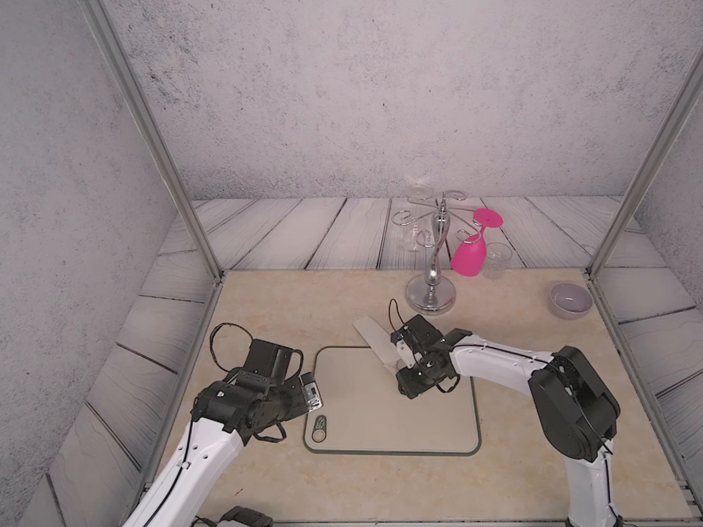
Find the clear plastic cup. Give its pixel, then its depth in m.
(498, 254), 1.221 m
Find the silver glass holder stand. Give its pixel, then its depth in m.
(447, 217), 0.961 m
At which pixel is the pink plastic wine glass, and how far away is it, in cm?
(468, 259), 105.0 cm
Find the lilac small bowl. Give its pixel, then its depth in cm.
(568, 300), 111.5 cm
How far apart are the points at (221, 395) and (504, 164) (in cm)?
84.7
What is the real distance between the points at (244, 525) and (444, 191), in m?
0.86
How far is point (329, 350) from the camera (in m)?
1.05
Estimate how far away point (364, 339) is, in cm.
106.9
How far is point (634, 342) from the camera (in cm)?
109.7
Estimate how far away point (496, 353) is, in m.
0.63
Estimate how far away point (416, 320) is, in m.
0.79
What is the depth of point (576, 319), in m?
1.11
